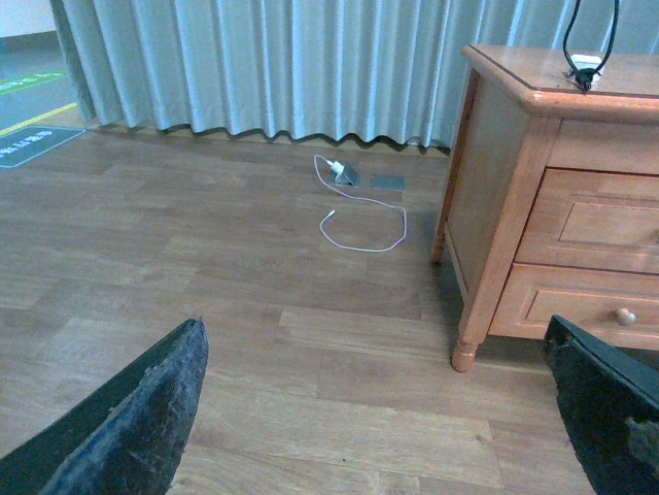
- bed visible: no
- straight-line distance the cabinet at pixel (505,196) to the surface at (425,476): 0.422 meters
